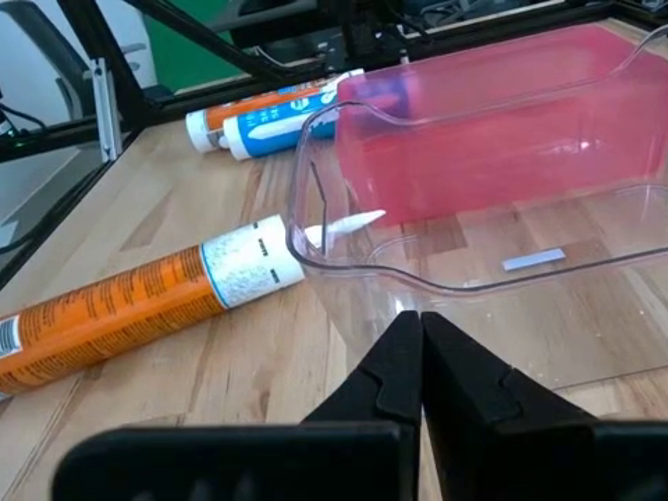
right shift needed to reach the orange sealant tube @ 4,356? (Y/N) N
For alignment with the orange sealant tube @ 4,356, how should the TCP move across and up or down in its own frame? 0.226 m to the left / 0.090 m down
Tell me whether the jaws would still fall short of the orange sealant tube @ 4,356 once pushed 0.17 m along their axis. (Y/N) N
